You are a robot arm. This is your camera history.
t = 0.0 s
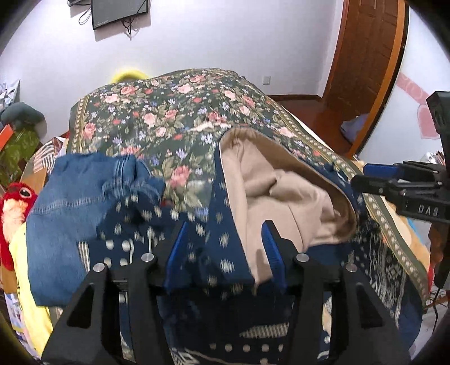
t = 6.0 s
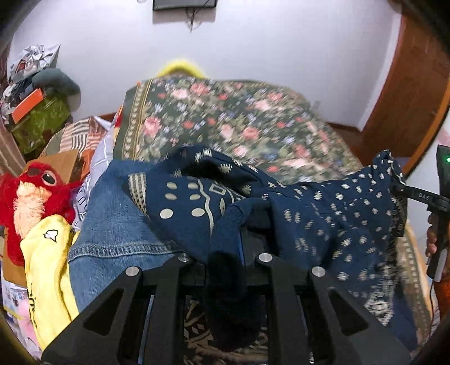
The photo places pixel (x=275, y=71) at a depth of 113.0 centimeters.
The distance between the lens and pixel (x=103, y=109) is 107.2 centimeters.
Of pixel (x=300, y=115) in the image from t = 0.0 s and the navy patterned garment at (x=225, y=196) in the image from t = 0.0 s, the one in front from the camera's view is the navy patterned garment at (x=225, y=196) in the image from t = 0.0 s.
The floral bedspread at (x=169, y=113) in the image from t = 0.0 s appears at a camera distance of 47.9 centimeters.
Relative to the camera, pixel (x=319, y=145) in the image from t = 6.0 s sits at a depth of 43.5 centimeters.
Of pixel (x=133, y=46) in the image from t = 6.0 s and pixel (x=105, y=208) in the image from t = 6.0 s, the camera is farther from pixel (x=133, y=46) in the image from t = 6.0 s.
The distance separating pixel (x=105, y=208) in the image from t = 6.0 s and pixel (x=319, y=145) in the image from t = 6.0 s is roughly 50.6 centimeters.
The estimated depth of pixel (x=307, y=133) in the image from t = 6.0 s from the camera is 43.1 centimeters.
